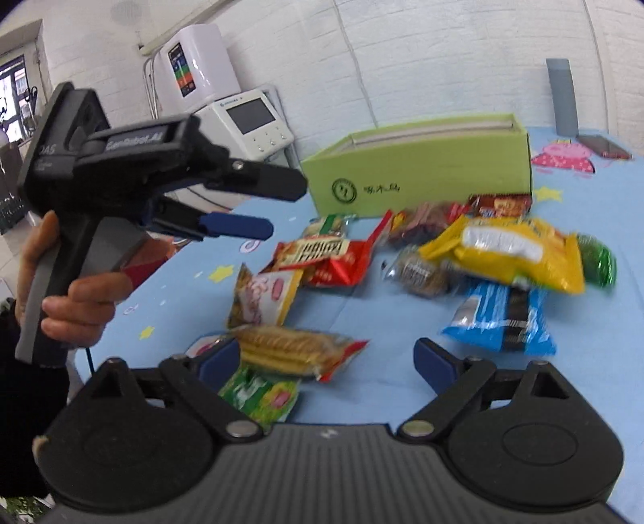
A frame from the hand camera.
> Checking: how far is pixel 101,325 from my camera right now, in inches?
Approximately 5.7 inches.
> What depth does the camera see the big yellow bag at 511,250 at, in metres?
Approximately 0.167 metres.
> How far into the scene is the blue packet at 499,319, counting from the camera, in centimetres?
Approximately 15.6 centimetres.
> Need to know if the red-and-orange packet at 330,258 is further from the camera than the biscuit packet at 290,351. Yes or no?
Yes.
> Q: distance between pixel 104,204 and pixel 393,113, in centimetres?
Approximately 79.2 centimetres.
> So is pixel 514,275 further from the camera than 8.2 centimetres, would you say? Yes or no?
Yes.
